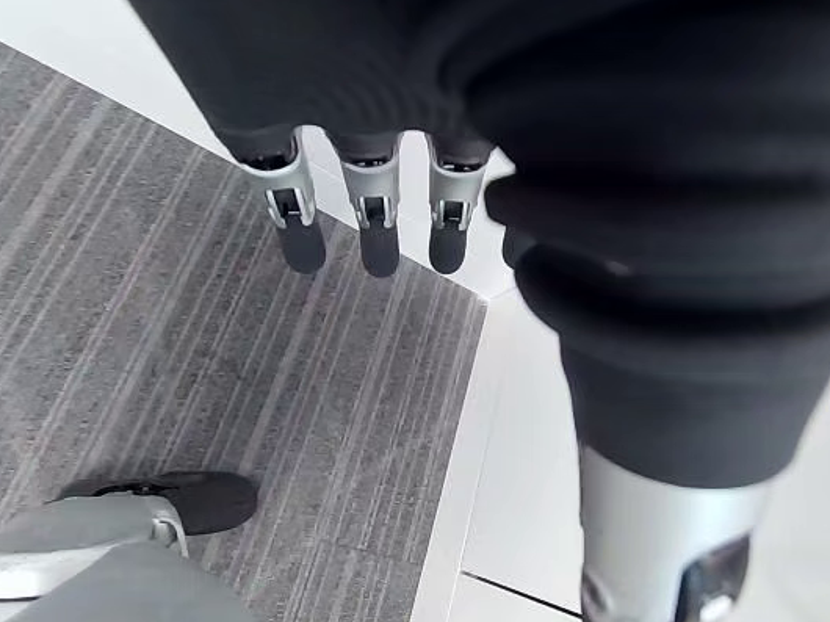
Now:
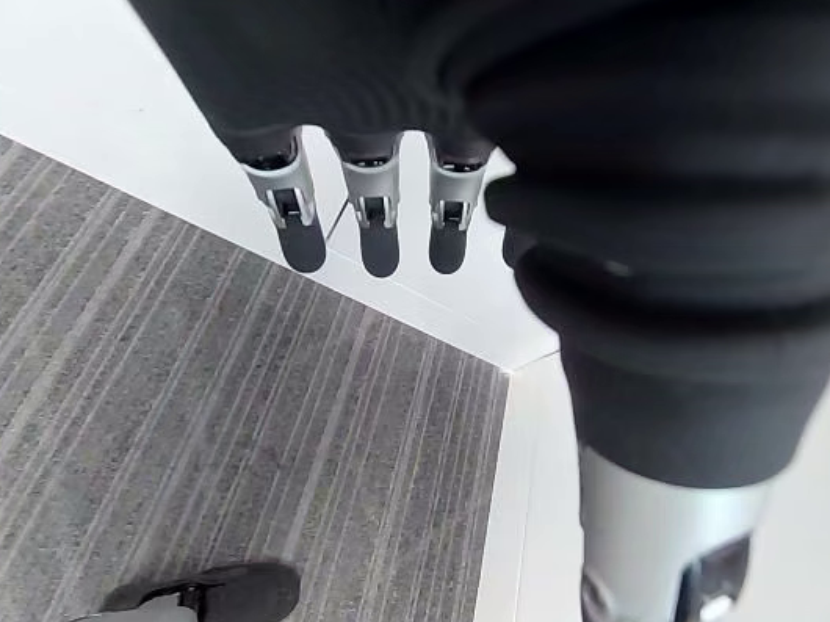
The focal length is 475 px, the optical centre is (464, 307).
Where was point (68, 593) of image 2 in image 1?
[24, 483]
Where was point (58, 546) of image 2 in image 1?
[13, 438]
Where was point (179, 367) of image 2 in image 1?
[133, 270]
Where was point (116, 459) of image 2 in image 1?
[69, 359]
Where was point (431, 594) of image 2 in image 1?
[390, 507]
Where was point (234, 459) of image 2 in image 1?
[192, 368]
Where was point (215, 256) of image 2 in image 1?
[172, 154]
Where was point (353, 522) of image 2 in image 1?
[315, 436]
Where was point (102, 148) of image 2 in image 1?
[38, 24]
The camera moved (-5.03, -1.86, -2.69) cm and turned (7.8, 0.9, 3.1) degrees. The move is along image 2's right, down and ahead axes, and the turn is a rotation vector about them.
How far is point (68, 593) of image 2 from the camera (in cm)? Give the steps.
Same point in image 1: (24, 483)
Lens distortion: small
Without the rotation = (24, 483) rotated by (-7.8, -0.9, -3.1) degrees = (-8, 591)
Shift in x = -8 - 68 = -76 px
Pixels from centre = -8 - 464 = -472 px
Depth = (focal length * move right - pixels from centre * move ahead) / shift = (475 * (-5.03) - (-472) * (-2.69)) / (-76) = (-2389.25 - 1269.68) / (-76) = -3658.93 / (-76) = 48.1 cm
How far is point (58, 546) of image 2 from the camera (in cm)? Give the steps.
Same point in image 1: (13, 438)
Lens distortion: small
Without the rotation = (13, 438) rotated by (-7.8, -0.9, -3.1) degrees = (-16, 540)
Shift in x = -16 - 58 = -74 px
Pixels from centre = -16 - 464 = -480 px
Depth = (focal length * move right - pixels from centre * move ahead) / shift = (475 * (-5.03) - (-480) * (-2.69)) / (-74) = (-2389.25 - 1291.2) / (-74) = -3680.45 / (-74) = 49.7 cm
